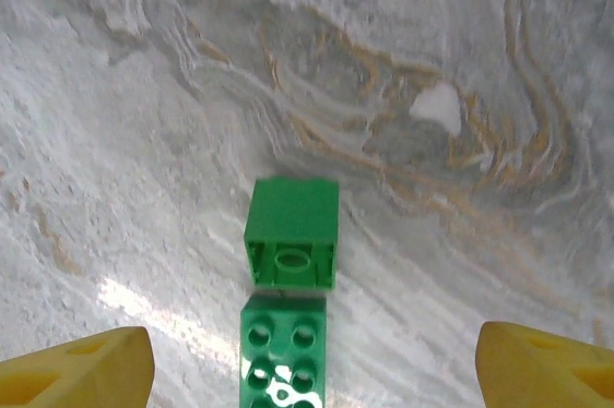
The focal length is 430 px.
How far to the side of the end effector does the small green lego near column 292, row 234 lie?
=> Left by 0.7 centimeters.
Which horizontal and vertical shift centers the end effector on the long green lego near column 285, row 376?
=> Left by 1.0 centimeters, down by 5.9 centimeters.
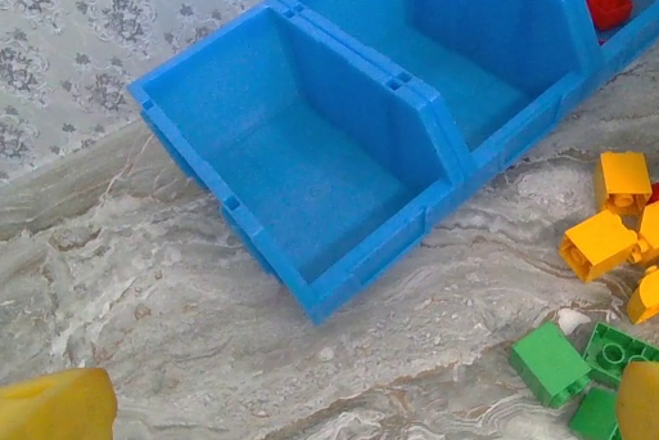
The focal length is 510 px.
How far to the side of the end effector does the blue bin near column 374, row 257 lie?
=> Right by 0.9 centimeters.
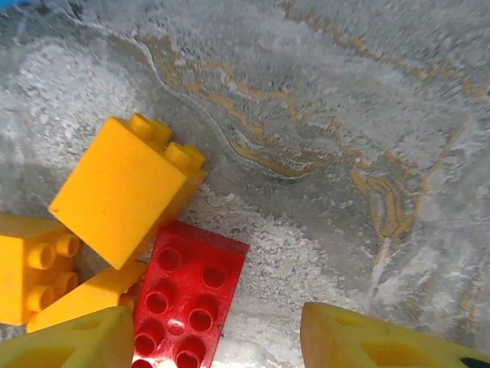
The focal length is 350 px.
How far to the side of the end effector does the flat red brick near column 186, row 307 lie?
=> Left by 1.1 centimeters.
